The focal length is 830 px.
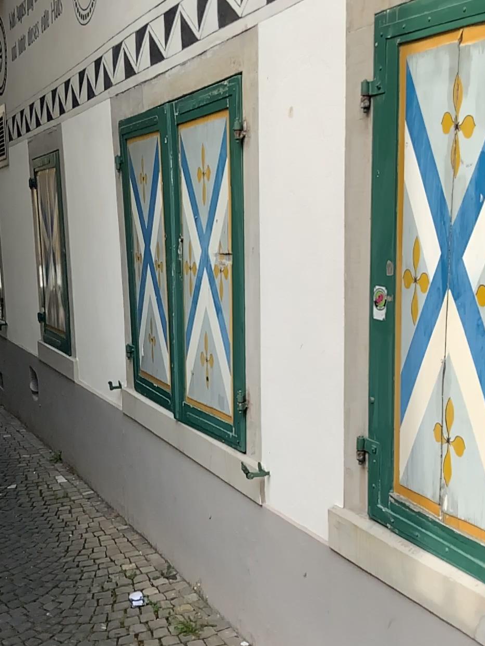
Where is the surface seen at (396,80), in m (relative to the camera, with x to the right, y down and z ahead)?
(0.43, -0.68, 2.38)

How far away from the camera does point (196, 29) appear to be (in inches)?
141

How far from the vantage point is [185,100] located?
3752mm

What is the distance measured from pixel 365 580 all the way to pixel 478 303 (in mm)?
1057

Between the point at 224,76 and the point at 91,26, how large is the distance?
6.50 feet

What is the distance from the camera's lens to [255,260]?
129 inches

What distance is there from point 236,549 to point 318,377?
1.11 m

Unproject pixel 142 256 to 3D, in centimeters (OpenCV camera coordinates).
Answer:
(-53, -35, 441)

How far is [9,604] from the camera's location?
386 cm

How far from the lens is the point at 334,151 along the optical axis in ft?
8.72

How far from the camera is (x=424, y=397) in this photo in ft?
7.76

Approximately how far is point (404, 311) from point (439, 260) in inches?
9.0

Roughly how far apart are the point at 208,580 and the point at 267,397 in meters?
1.15

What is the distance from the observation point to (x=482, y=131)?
208 cm

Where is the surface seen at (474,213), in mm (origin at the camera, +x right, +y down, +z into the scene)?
(586, -276, 2128)

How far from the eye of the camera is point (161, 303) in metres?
4.20

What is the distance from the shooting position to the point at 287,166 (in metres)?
2.97
